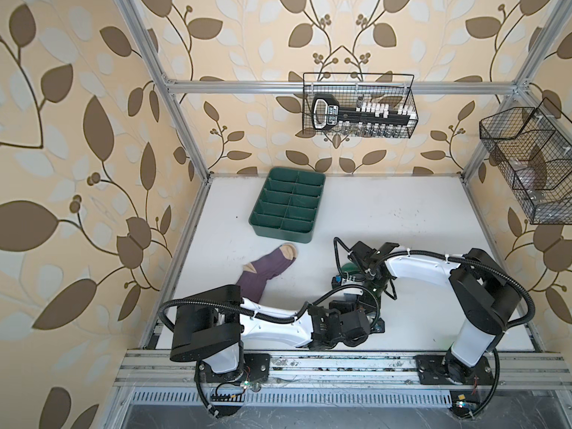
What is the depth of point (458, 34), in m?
0.82
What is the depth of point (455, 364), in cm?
65.7
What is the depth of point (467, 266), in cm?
51.5
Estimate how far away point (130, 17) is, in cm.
76.6
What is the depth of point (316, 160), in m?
1.21
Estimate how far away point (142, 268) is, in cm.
84.5
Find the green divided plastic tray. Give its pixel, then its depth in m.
(287, 205), 1.038 m
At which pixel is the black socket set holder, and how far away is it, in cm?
(366, 118), 84.7 cm
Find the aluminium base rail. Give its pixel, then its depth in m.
(142, 380), 0.736 m
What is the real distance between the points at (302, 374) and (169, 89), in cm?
99.0
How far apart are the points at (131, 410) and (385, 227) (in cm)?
93.0
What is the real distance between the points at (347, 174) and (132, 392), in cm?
103.6
